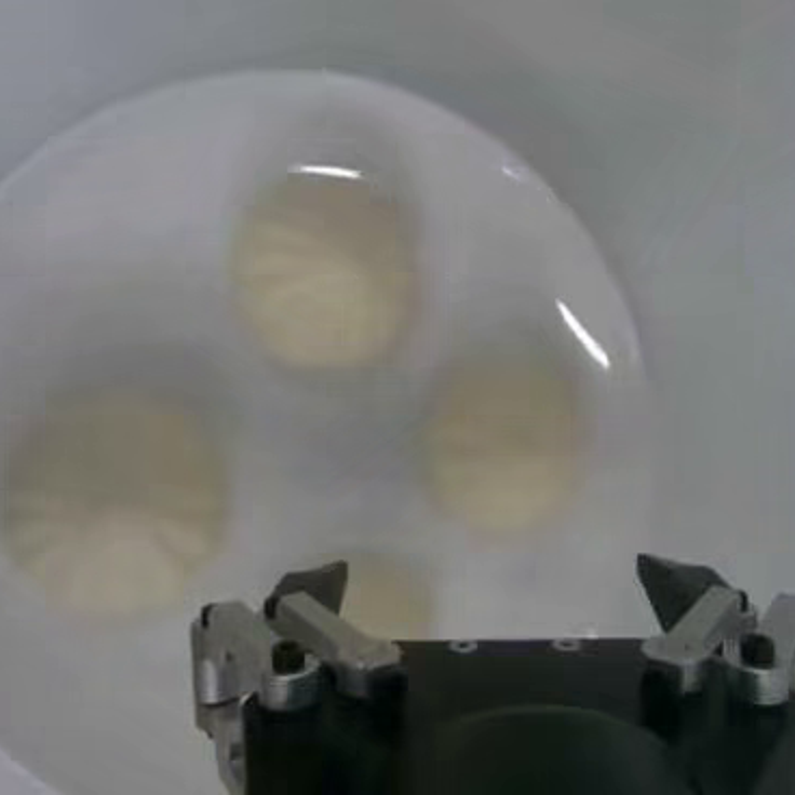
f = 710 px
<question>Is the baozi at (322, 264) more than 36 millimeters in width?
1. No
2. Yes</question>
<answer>2.</answer>
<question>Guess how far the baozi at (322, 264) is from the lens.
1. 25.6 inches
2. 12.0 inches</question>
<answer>2.</answer>
